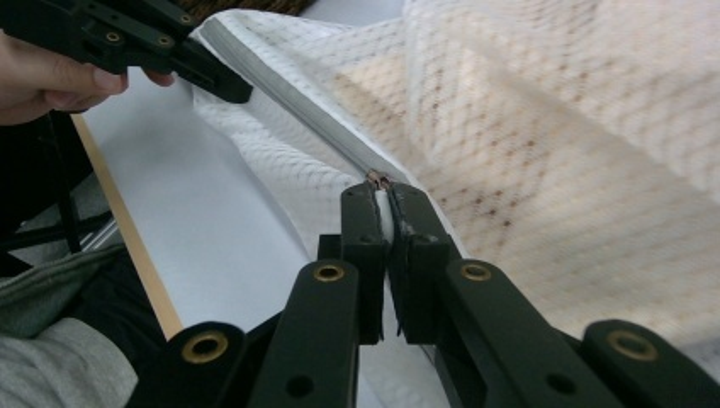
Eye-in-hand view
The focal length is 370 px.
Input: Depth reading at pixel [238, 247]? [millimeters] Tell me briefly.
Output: Pixel [238, 247] sits about 245 mm away.
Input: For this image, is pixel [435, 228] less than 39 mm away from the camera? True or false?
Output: false
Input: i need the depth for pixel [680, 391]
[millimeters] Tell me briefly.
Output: It's 49 mm away.
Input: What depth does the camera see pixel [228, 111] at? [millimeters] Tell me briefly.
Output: 245 mm.
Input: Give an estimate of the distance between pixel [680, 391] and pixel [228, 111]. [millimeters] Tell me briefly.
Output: Just about 250 mm.
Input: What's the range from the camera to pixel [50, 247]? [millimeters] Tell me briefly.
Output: 1171 mm.
